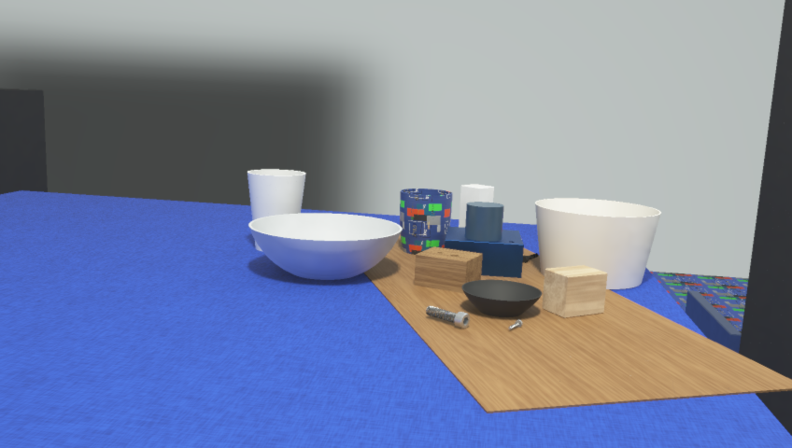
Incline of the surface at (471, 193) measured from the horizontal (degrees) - 90°
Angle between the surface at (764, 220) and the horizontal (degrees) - 90°
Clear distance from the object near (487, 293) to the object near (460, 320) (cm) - 3.1cm
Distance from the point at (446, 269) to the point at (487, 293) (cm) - 6.3cm
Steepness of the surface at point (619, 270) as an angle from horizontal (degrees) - 81°
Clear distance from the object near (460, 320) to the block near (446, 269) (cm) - 10.4cm
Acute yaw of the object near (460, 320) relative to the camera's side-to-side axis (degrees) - 42°
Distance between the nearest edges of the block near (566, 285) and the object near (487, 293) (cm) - 0.7cm
